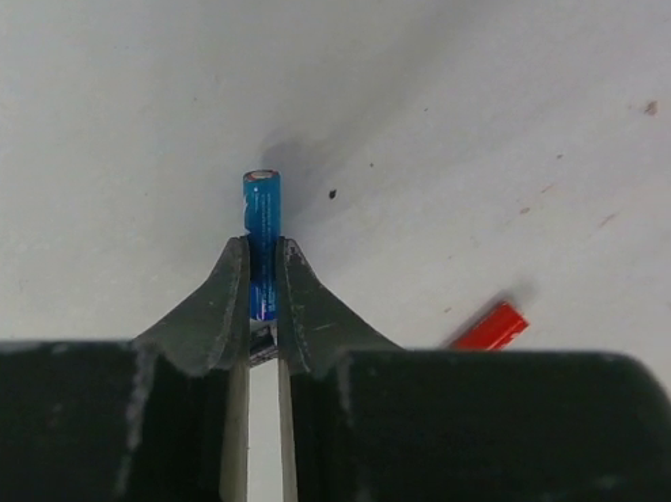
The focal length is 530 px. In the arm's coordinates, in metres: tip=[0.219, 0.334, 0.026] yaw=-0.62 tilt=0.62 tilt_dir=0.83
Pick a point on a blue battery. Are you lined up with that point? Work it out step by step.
Blue battery: at (260, 182)
Spot straight below the gripper: (261, 236)
Error right in the image: about -0.001 m
Error up in the image: about 0.020 m
Image right, in the arm's axes = (cos(yaw), sin(yaw)) = (cos(-0.62), sin(-0.62)) = (0.814, -0.581)
Image up, in the arm's axes = (-sin(yaw), cos(yaw)) = (0.581, 0.814)
Move = error right * image right + error up * image up = -0.001 * (0.814, -0.581) + 0.020 * (0.581, 0.814) = (0.011, 0.017) m
New position = tip + move = (0.219, 0.334) + (0.011, 0.017) = (0.230, 0.351) m
Length of the move = sqrt(0.011^2 + 0.017^2) = 0.02025 m
Lined up (within 0.02 m)? 0.02025 >= 0.02, so no
